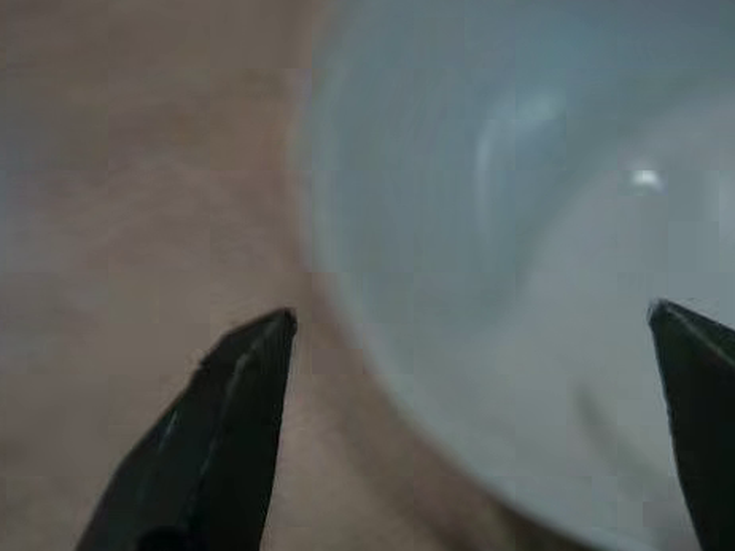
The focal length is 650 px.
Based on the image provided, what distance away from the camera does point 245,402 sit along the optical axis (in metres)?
0.085

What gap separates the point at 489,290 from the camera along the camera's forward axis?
0.159 metres

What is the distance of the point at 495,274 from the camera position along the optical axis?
0.161m

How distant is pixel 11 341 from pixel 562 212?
0.159 metres

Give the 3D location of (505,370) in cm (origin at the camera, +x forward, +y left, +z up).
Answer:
(14.7, -3.2, -2.2)

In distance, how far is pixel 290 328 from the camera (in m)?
0.109

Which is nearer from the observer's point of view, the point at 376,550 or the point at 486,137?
the point at 376,550

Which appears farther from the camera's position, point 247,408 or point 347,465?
point 347,465

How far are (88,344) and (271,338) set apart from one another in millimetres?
108

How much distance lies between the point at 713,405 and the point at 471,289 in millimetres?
81

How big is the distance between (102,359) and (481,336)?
10.4 cm

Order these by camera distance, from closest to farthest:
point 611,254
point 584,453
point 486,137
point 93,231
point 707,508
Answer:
1. point 707,508
2. point 584,453
3. point 611,254
4. point 486,137
5. point 93,231

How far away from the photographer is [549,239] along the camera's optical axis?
16.2 cm

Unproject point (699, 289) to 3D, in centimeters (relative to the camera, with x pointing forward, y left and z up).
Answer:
(14.7, -7.9, -0.3)

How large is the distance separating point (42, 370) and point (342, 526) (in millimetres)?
98

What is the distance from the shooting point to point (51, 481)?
0.162 m

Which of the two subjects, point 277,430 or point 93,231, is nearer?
point 277,430

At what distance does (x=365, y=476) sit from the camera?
0.473 feet

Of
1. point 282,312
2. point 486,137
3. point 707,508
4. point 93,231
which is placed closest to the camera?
point 707,508

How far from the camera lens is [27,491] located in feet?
0.530

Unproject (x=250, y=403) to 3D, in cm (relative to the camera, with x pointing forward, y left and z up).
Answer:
(8.7, 1.5, -1.7)

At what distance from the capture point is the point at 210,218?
0.209 meters
